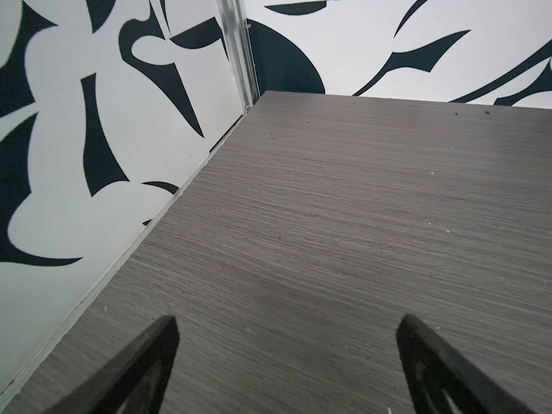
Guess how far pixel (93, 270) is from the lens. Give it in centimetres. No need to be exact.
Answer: 28
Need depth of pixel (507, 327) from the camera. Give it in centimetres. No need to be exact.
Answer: 15
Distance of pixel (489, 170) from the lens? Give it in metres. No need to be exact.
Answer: 0.24
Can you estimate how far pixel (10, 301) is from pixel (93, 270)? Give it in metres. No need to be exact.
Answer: 0.07
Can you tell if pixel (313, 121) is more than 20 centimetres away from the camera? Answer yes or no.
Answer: yes
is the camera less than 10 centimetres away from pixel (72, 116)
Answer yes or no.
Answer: no
